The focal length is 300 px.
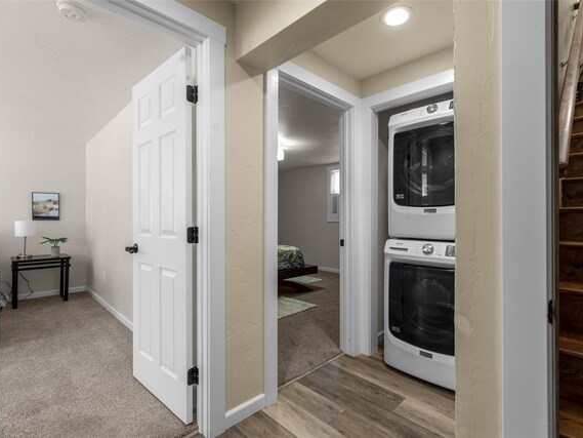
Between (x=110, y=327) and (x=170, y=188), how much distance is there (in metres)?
2.29

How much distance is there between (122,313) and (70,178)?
2.68 m

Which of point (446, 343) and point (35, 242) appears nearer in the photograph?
point (446, 343)

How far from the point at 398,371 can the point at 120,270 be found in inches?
118

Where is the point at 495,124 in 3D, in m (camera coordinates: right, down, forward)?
(0.45, -0.21, 0.65)

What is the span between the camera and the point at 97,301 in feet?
13.8

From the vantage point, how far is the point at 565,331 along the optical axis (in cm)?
119

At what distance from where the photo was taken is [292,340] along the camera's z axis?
9.37ft

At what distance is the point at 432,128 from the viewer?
2.09 meters

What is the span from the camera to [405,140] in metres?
2.25

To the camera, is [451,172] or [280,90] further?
[280,90]

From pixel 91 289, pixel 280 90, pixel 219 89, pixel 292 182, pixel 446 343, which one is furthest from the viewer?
pixel 292 182

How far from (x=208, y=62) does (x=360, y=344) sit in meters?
2.33

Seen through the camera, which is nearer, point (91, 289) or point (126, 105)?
point (126, 105)

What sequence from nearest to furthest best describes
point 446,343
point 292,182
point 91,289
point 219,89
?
point 219,89, point 446,343, point 91,289, point 292,182

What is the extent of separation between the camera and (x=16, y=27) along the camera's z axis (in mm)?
1937

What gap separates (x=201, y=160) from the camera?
161 cm

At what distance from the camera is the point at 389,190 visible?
2348mm

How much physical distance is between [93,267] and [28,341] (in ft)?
5.44

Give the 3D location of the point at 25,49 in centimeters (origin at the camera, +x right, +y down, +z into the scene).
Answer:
(-185, -118, 221)

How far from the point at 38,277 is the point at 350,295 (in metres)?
4.66

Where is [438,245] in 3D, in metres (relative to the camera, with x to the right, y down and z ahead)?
(1.00, 0.18, 2.01)

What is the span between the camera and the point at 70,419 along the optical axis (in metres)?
1.79
